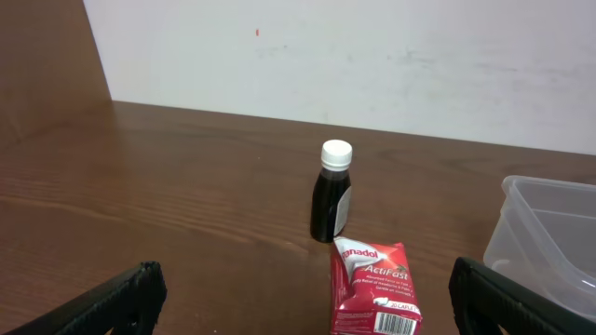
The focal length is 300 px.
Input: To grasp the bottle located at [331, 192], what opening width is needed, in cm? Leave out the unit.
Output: 3.9
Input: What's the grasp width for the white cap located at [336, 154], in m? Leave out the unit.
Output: 0.029
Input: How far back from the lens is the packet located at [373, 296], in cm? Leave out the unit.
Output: 23.9
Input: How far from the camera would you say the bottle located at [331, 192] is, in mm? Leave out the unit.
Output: 309
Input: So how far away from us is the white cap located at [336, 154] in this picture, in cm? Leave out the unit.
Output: 29.1
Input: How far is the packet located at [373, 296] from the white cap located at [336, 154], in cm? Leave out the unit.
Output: 12.9
